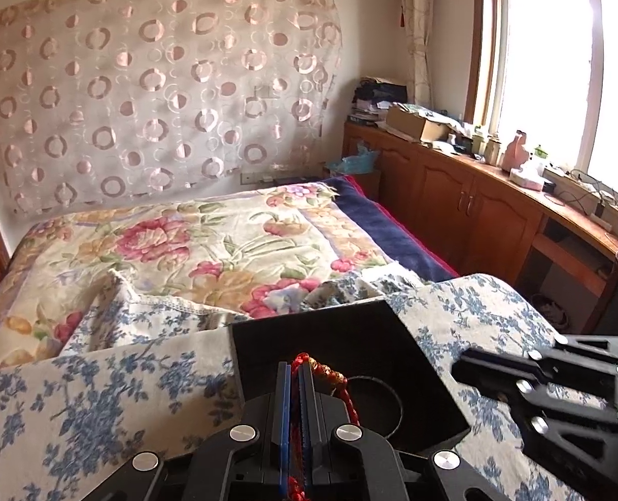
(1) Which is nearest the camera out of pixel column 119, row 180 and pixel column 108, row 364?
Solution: pixel column 108, row 364
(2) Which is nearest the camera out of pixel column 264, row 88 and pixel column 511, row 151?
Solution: pixel column 511, row 151
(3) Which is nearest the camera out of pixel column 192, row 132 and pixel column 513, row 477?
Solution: pixel column 513, row 477
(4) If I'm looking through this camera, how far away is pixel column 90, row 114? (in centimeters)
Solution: 137
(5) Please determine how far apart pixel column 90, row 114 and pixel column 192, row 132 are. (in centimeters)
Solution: 66
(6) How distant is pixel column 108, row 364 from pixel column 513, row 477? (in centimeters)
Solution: 36
